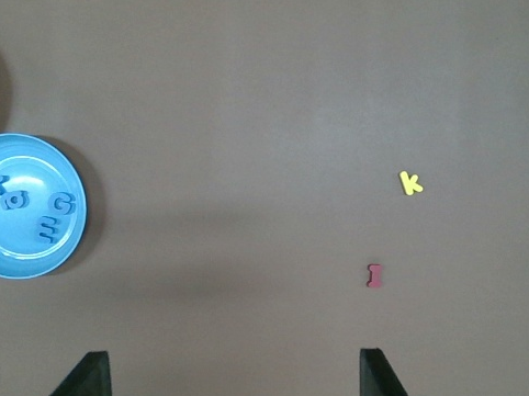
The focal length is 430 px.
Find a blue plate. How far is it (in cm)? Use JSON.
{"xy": [13, 191], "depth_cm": 58.9}
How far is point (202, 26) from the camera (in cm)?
57.0
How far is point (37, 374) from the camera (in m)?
0.61
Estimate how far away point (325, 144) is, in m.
0.57
